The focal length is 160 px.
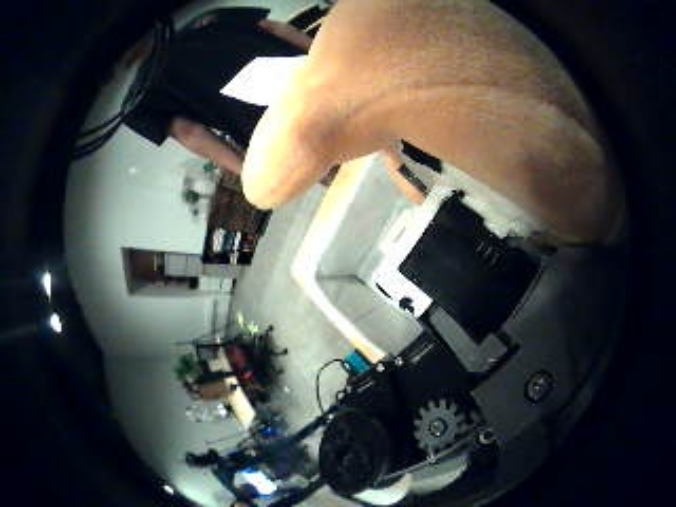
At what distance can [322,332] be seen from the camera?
4.780 ft

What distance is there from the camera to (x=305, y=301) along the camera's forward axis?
5.400ft

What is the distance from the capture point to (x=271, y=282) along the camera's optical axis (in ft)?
6.94

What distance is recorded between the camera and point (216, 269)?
2.43m

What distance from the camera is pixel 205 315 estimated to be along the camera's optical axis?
8.801ft

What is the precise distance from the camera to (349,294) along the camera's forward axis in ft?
1.01

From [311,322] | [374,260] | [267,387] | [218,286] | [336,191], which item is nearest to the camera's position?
[374,260]

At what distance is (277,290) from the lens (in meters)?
2.00

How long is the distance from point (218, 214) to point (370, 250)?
2.20 m

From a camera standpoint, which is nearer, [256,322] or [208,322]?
[256,322]

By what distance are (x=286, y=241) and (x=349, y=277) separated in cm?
175.6

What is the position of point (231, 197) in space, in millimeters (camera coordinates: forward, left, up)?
(1781, 1400, 679)

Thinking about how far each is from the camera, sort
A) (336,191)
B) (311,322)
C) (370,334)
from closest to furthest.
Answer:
(370,334), (336,191), (311,322)

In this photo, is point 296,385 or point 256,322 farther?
point 256,322

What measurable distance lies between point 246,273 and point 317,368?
2.14m

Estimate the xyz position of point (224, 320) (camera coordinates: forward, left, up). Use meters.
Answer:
(3.118, 2.731, -1.719)

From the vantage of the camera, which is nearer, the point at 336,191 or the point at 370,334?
the point at 370,334

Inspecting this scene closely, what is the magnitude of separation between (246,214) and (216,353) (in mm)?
2279

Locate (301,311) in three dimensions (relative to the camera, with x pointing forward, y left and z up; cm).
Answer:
(167.0, 41.0, -69.6)

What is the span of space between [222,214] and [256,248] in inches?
33.81

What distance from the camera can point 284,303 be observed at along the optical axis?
187.7cm

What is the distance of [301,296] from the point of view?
169.2cm

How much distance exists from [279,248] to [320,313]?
1.05 metres
